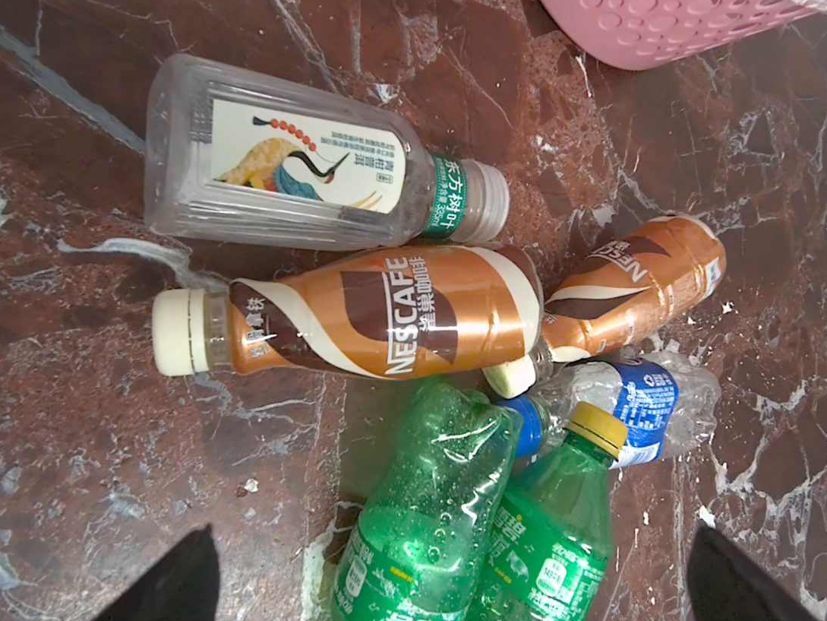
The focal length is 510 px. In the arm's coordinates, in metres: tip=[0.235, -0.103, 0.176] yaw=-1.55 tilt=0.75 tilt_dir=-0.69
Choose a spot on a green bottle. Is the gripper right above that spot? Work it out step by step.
Green bottle: at (406, 579)
Spot straight below the gripper: (256, 415)
Gap right in the picture ≈ 0.050 m
Gap up in the picture ≈ -0.060 m
Picture right, in the arm's axes = (cos(yaw), sin(yaw)) = (cos(-1.55), sin(-1.55)) = (0.021, -1.000)
Picture up, in the arm's axes = (-sin(yaw), cos(yaw)) = (1.000, 0.021)
Move = gap right * picture right + gap up * picture up = 0.050 * (0.021, -1.000) + (-0.060) * (1.000, 0.021) = (-0.059, -0.051) m
Target = tip + move = (0.235, -0.103) + (-0.059, -0.051) = (0.176, -0.154) m
Length of the move = sqrt((-0.059)^2 + (-0.051)^2) = 0.078 m
Lined up (within 0.02 m)? 0.078 >= 0.02, so no
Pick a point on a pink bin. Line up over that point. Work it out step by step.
Pink bin: at (649, 2)
Spot straight below the gripper: (256, 415)
Gap right in the picture ≈ 0.191 m
Gap up in the picture ≈ 0.206 m
Picture right, in the arm's axes = (cos(yaw), sin(yaw)) = (cos(-1.55), sin(-1.55)) = (0.021, -1.000)
Picture up, in the arm's axes = (-sin(yaw), cos(yaw)) = (1.000, 0.021)
Move = gap right * picture right + gap up * picture up = 0.191 * (0.021, -1.000) + 0.206 * (1.000, 0.021) = (0.210, -0.187) m
Target = tip + move = (0.235, -0.103) + (0.210, -0.187) = (0.445, -0.290) m
Length of the move = sqrt(0.210^2 + (-0.187)^2) = 0.281 m
Lined up already (within 0.02 m)? 0.281 >= 0.02, so no
